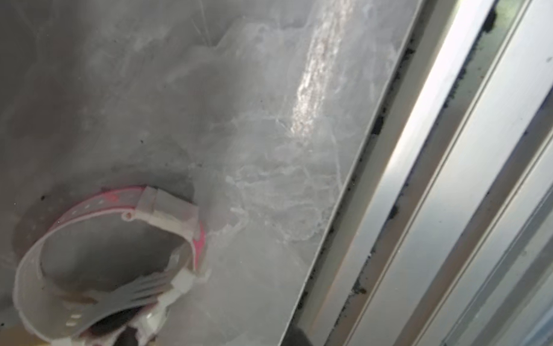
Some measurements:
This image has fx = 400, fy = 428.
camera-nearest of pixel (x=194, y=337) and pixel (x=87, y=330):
pixel (x=87, y=330)
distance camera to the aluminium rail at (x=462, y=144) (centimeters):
14.6
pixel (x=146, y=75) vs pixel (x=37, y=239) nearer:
pixel (x=146, y=75)
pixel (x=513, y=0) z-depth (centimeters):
12.1
